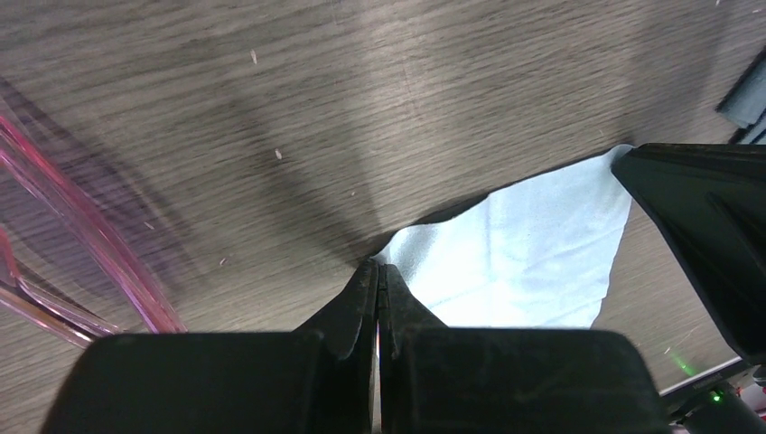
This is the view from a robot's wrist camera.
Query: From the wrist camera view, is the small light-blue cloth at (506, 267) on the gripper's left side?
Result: nope
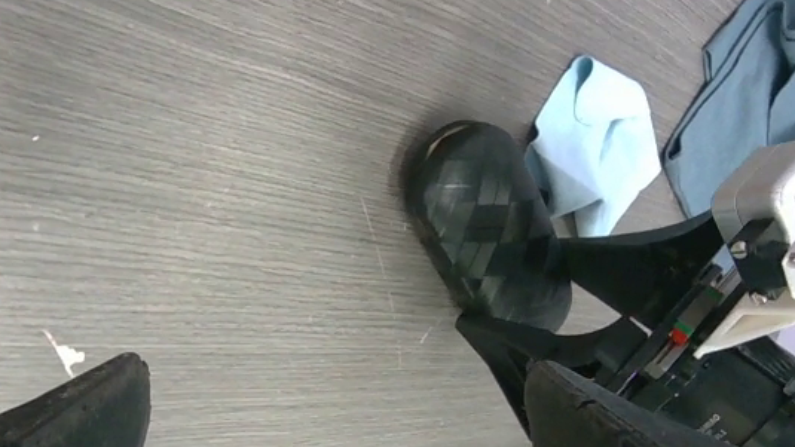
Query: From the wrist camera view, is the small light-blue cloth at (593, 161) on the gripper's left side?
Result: nope
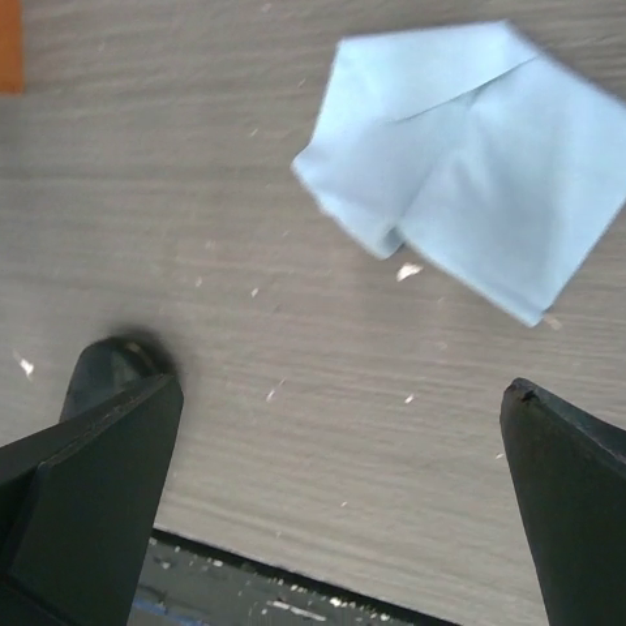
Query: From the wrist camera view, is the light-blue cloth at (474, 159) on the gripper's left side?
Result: nope
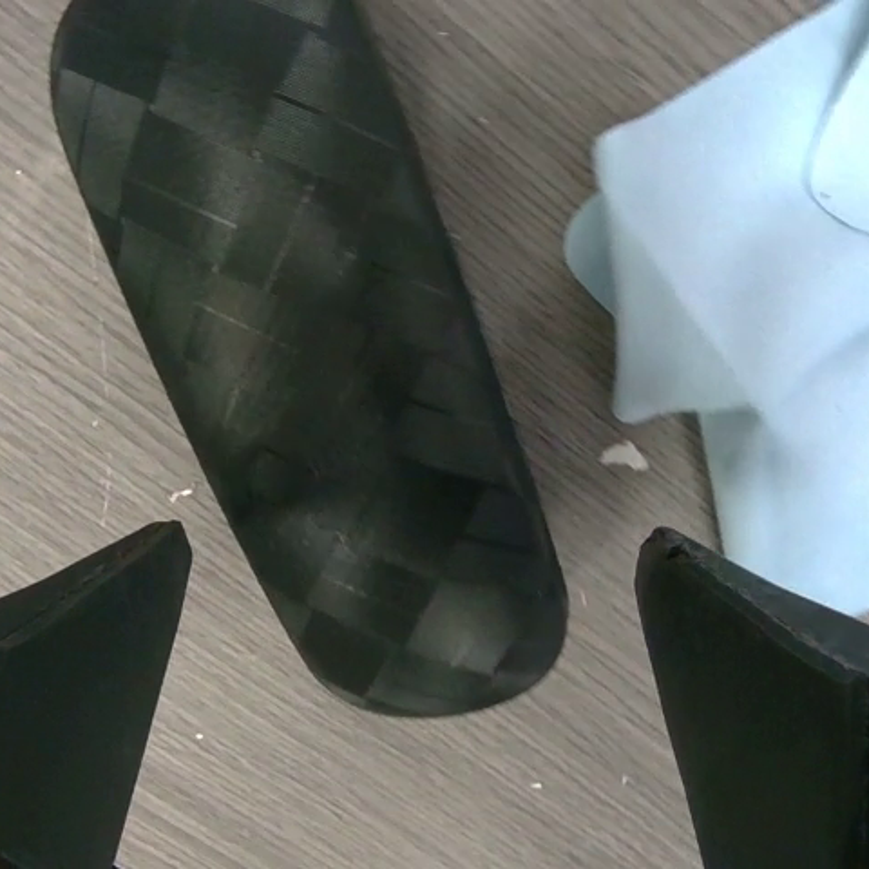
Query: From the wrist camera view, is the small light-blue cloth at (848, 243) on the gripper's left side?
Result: nope
